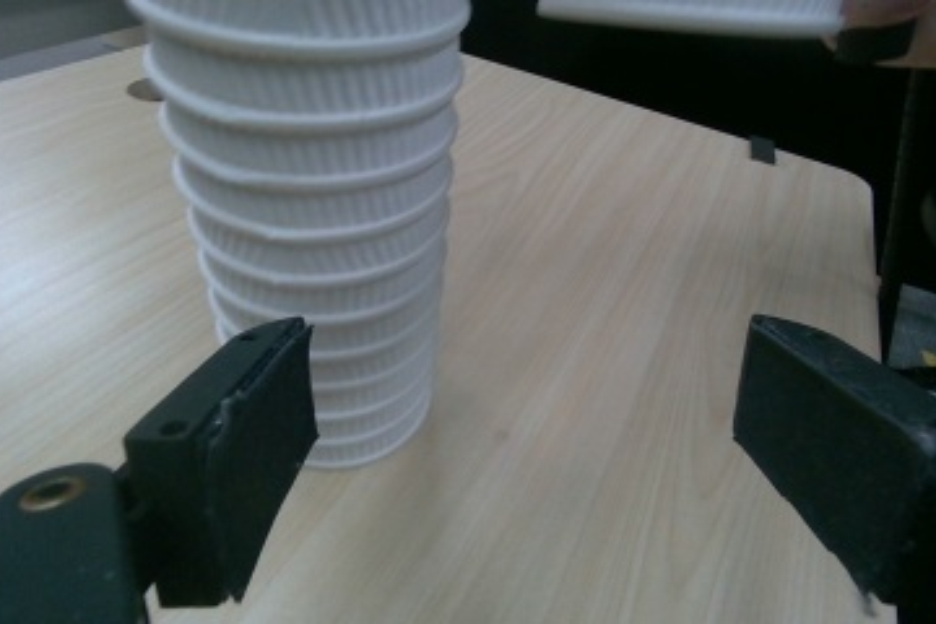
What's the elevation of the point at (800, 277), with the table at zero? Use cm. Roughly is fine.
roughly 0 centimetres
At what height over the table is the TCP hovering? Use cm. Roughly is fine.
roughly 11 centimetres
